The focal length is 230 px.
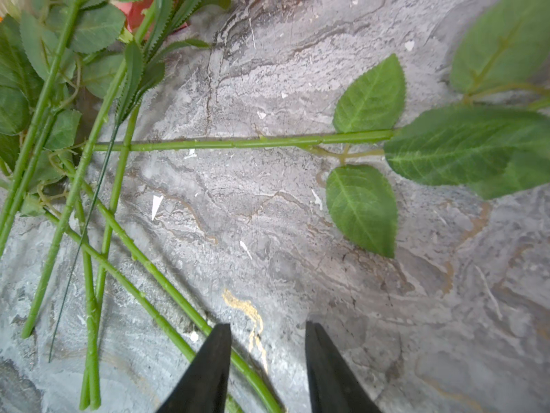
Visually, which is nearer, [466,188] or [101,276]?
[466,188]

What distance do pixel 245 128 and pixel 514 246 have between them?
0.16 m

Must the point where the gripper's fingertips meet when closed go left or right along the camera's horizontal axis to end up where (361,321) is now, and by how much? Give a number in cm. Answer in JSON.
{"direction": "right", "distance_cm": 4.9}

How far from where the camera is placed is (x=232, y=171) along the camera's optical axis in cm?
16.5

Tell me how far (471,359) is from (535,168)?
0.08 meters

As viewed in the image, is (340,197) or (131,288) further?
(131,288)

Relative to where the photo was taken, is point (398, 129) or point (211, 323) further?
point (211, 323)

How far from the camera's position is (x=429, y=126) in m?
0.11

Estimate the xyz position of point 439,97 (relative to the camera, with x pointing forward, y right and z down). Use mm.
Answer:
(129, 91, -57)

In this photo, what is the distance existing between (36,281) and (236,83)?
258 millimetres

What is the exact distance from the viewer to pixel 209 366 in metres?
0.07

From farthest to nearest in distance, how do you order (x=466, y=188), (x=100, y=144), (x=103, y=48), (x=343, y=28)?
(x=100, y=144) → (x=103, y=48) → (x=343, y=28) → (x=466, y=188)

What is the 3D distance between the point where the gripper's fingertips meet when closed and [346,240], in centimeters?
6.6

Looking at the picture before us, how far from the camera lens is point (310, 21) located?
0.16 meters

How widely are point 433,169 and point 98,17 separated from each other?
0.24 m

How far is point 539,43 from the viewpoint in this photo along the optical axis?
106 millimetres

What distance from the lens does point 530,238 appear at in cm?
11.0

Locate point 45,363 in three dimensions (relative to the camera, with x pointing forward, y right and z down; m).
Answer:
(0.201, -0.204, 0.130)

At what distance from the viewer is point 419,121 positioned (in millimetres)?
109

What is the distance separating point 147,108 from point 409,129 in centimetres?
20.3

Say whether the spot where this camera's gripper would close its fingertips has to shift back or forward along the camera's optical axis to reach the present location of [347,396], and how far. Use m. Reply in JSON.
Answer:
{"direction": "back", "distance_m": 0.037}

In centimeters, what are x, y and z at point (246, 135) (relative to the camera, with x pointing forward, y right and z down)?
(16.5, -2.1, -4.8)

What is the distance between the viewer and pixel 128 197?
0.19 meters

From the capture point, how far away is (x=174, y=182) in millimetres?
180

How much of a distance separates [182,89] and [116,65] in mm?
65

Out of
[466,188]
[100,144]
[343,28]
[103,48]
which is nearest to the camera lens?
[466,188]

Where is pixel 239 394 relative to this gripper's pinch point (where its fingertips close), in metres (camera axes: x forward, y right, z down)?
(0.048, -0.021, 0.059)
